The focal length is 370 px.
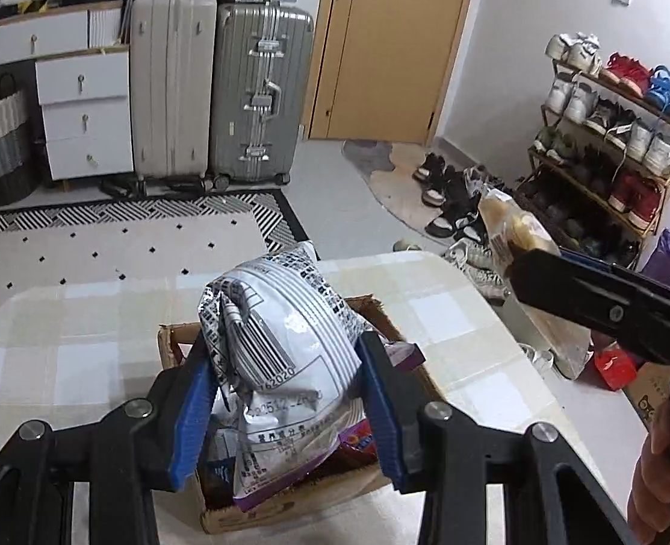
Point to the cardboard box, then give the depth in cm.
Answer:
(300, 504), 34.9 cm

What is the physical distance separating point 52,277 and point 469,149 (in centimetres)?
317.5

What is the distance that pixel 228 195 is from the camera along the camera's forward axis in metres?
1.89

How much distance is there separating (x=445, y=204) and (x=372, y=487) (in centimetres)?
213.9

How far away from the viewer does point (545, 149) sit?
1918 millimetres

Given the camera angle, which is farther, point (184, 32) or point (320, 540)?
point (184, 32)

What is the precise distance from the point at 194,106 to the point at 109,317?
1438 mm

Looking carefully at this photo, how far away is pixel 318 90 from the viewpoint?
2.40 m

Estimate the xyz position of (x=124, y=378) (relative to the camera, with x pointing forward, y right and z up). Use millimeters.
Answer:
(469, -308, -166)

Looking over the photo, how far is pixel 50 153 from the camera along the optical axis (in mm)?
1381

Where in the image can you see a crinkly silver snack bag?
(276, 342)

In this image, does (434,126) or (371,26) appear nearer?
(371,26)

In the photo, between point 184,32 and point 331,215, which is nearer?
point 184,32

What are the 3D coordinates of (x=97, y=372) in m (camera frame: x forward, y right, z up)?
(0.460, -0.354, -0.160)

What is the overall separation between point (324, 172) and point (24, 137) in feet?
6.01

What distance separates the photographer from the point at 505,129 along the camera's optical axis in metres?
2.54

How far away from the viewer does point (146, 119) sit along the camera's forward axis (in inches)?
60.17

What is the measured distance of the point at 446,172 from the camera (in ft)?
8.17

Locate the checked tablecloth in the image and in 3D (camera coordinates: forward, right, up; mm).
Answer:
[71,348], at (472, -415, -131)

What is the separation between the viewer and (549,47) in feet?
5.48
